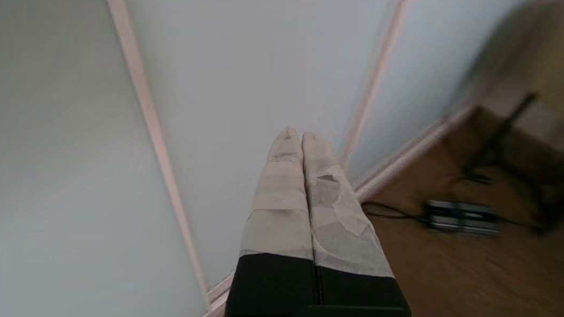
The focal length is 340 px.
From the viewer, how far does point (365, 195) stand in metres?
1.258

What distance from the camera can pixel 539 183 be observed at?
4.748 feet

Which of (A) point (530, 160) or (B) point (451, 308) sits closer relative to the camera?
(B) point (451, 308)

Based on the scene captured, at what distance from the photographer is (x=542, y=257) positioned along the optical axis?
1.233 metres

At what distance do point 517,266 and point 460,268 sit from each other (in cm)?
20.8

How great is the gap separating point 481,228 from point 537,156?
59.8cm

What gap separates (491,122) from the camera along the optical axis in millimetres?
1651

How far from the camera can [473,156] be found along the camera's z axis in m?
1.517

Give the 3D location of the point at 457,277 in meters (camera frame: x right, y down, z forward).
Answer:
(0.577, 0.393, 1.147)

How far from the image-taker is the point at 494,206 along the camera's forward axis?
136.0 centimetres

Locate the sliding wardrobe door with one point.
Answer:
(254, 63)

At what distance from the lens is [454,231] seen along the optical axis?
4.032 feet

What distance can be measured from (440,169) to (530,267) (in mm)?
456

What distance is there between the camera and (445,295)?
1.104m

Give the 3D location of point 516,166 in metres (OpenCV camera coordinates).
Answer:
(0.988, 0.034, 1.484)

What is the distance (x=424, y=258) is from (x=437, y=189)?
0.324m
